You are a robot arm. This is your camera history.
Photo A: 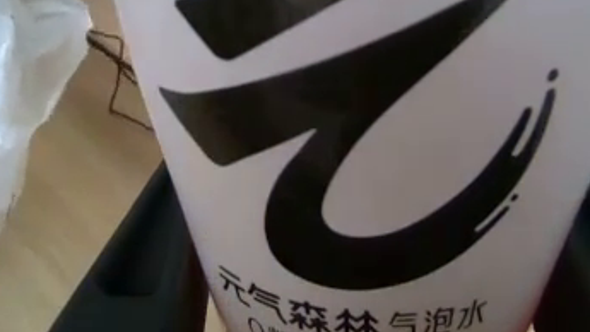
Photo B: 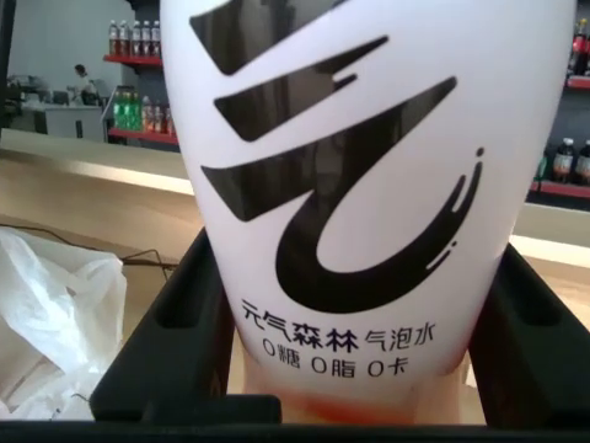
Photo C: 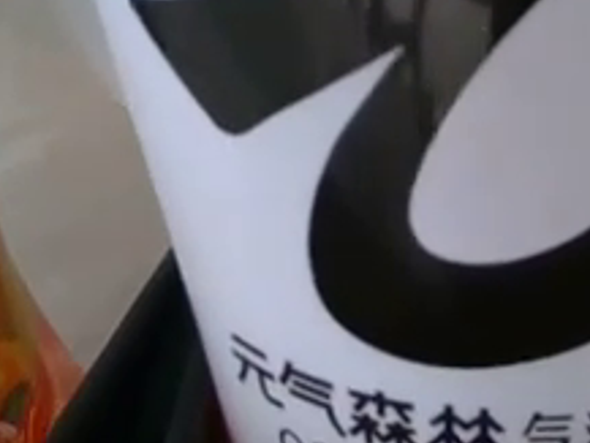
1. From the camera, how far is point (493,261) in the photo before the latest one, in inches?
2.9 inches
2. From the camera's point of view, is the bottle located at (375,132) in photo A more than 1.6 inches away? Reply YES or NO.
YES
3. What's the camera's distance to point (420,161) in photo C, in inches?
2.2 inches
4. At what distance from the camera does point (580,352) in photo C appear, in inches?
2.5 inches
